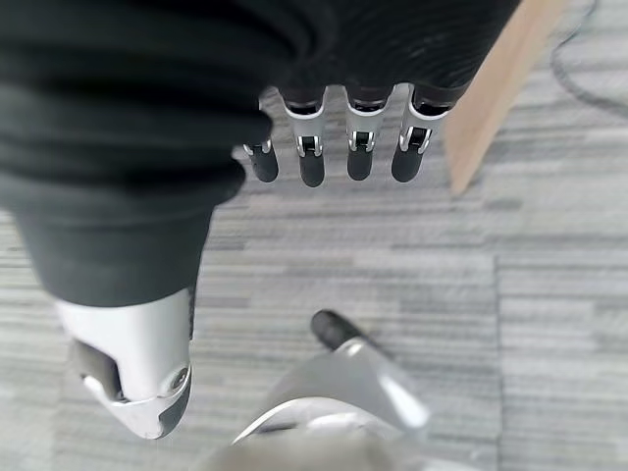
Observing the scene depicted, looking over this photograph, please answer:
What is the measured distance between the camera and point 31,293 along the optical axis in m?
0.77

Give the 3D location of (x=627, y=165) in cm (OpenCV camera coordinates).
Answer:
(58.2, -14.9, 54.3)

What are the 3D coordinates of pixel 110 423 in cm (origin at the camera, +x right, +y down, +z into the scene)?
(-40.7, 37.5, 66.8)

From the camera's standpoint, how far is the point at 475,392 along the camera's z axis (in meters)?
0.53

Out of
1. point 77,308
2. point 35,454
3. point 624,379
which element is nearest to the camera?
point 77,308

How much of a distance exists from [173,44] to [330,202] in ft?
2.01

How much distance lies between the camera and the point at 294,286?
63.3cm

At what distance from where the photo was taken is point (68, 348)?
722mm

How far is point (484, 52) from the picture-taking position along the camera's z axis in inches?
3.04

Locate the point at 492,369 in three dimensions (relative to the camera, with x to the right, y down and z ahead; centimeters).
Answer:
(33.1, 20.6, 53.5)

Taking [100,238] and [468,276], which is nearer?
[100,238]

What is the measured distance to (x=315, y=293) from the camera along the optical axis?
621 millimetres

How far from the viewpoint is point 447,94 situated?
0.10 meters

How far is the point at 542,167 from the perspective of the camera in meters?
0.57

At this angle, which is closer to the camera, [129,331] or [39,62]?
[39,62]

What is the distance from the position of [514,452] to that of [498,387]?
10.4 centimetres

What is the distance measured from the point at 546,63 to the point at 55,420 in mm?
1280

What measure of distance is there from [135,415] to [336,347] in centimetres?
51.8

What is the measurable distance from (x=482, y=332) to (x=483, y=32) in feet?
1.93

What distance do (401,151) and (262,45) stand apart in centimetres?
12.0

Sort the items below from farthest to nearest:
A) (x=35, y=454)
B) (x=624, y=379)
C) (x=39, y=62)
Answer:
(x=35, y=454) → (x=624, y=379) → (x=39, y=62)

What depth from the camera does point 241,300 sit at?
0.65 meters
